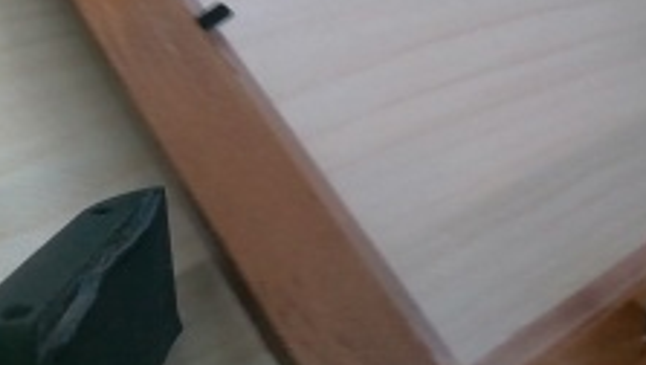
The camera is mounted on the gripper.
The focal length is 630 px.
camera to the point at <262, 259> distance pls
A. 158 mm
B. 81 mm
B
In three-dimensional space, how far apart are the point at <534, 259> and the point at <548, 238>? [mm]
8 mm
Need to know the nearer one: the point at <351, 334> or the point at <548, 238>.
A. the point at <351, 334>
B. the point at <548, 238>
A
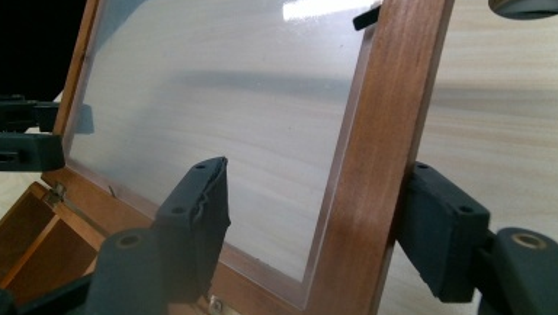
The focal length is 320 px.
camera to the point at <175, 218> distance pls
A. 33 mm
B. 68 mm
B
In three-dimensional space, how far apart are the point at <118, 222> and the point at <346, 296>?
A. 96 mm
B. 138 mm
B
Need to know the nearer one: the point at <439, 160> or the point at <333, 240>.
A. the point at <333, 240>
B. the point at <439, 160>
A
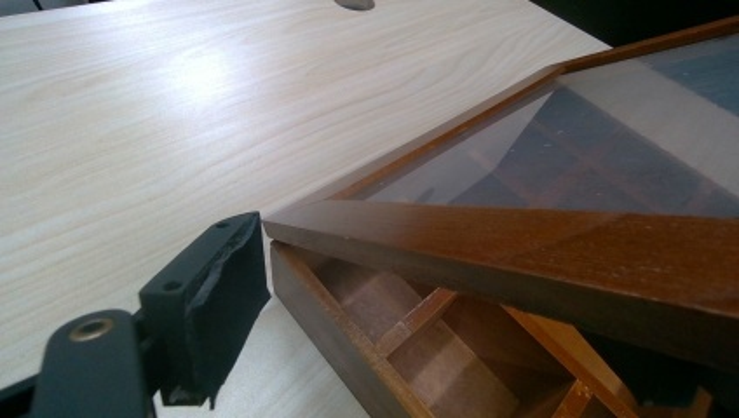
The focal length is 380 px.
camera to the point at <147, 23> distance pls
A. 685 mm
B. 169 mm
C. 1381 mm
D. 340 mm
D
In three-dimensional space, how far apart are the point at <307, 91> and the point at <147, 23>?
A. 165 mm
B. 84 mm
A
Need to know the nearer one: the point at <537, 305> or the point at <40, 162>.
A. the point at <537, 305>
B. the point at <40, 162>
A
